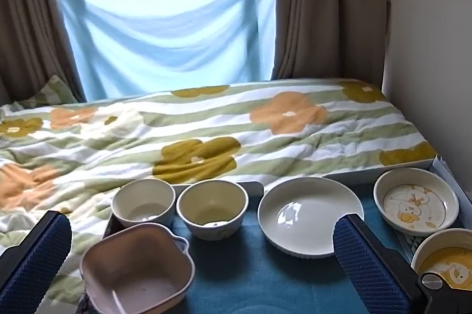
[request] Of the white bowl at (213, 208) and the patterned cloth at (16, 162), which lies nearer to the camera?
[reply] The white bowl, by the look of it.
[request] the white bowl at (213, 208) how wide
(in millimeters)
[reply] About 109 mm across.
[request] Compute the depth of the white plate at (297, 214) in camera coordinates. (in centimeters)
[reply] 49.2 cm from the camera.
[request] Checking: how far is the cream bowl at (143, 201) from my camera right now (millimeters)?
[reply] 541 mm or so.
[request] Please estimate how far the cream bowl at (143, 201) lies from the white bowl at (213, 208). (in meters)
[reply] Roughly 0.128 m.
